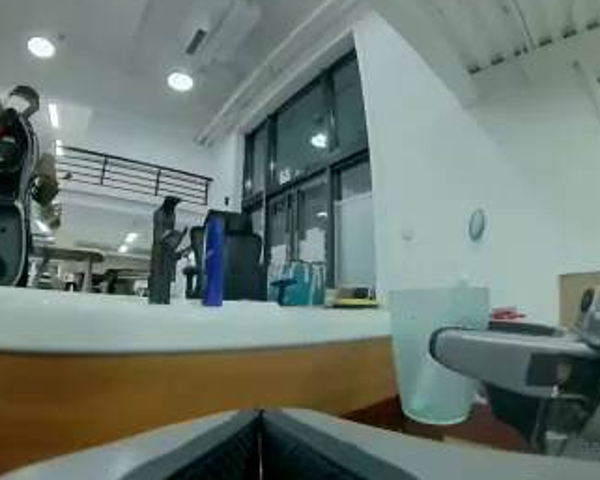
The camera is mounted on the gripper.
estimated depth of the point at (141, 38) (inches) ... 171
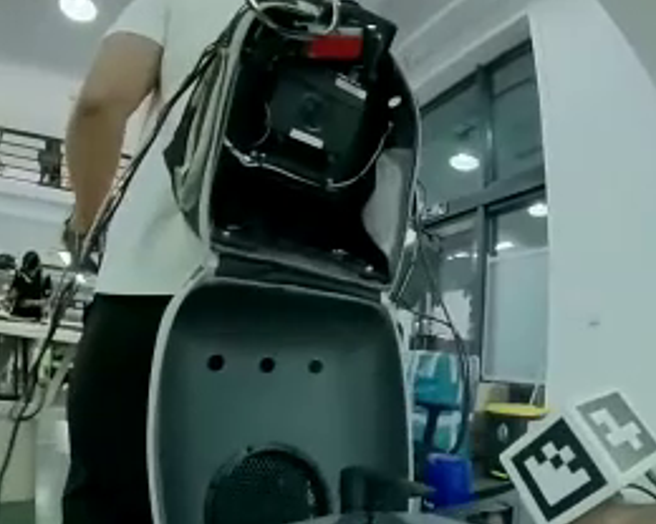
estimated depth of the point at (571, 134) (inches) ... 108
